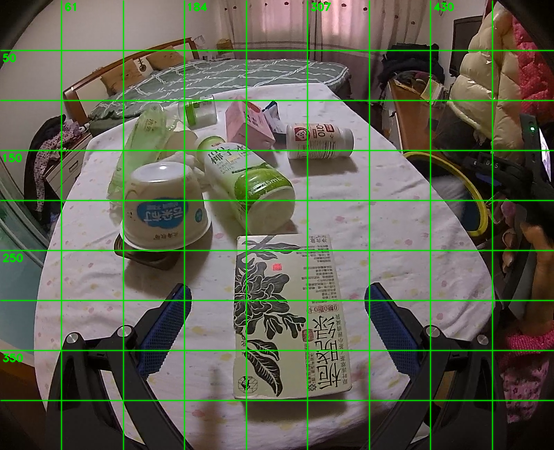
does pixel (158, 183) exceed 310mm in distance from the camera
No
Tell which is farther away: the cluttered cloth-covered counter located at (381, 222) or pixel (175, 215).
The cluttered cloth-covered counter located at (381, 222)
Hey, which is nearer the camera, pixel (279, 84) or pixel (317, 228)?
Pixel (317, 228)
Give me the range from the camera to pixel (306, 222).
207mm
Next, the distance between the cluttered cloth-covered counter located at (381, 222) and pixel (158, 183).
212mm
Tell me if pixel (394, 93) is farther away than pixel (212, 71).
No
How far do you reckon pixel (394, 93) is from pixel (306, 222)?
1557mm
